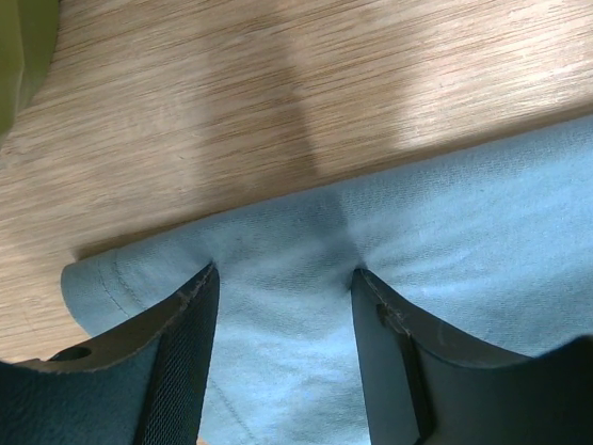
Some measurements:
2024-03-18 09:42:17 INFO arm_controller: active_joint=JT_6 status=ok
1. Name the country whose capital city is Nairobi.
Nairobi is the capital of Kenya.
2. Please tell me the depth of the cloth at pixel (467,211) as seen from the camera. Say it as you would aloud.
five inches
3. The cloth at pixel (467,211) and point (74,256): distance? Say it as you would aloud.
five inches
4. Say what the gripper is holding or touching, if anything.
Possibly touching the blue fabric
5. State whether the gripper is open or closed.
Open
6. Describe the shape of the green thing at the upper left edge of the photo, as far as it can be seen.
Only part of it is in view, and its visible edge is curved.
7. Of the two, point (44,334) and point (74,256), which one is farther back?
point (44,334)
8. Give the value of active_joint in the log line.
JT_6
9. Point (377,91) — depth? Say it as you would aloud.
five inches
